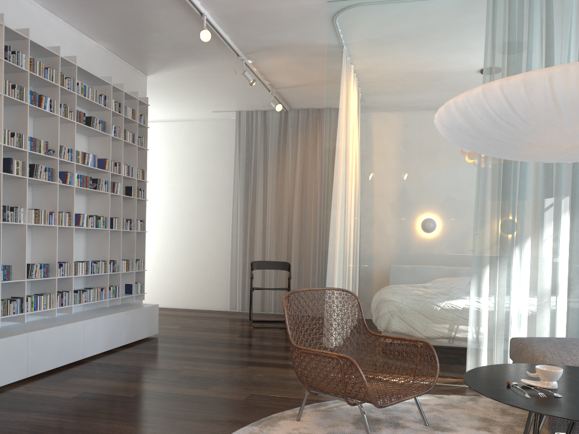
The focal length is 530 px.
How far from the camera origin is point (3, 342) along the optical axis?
10.8 feet

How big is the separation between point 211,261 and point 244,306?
0.93m

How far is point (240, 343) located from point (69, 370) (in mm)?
1694

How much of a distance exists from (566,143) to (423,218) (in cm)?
149

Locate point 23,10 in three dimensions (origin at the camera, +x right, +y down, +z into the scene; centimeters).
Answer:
(-199, -154, 405)

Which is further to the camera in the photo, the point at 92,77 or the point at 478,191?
the point at 92,77

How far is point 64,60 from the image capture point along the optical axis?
4.20 m

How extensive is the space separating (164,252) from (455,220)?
5083 mm

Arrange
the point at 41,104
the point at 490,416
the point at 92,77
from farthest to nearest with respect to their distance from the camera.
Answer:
the point at 92,77 → the point at 41,104 → the point at 490,416

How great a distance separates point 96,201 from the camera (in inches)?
188

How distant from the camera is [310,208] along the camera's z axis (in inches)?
276

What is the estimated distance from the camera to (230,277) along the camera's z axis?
7.20 metres

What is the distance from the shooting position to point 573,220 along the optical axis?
358 cm

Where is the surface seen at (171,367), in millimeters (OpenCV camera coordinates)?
(-919, 1165, 4007)

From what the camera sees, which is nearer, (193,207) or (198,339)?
(198,339)

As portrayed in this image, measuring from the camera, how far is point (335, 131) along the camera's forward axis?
157 inches

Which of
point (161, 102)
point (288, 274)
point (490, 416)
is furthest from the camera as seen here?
point (161, 102)

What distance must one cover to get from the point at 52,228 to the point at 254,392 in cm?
203

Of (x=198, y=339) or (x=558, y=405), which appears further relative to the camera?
(x=198, y=339)

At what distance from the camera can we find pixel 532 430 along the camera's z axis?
275 centimetres

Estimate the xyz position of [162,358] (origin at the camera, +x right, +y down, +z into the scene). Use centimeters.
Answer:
(-105, 118, 429)

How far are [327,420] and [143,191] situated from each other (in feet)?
11.0

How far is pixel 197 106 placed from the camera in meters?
7.11
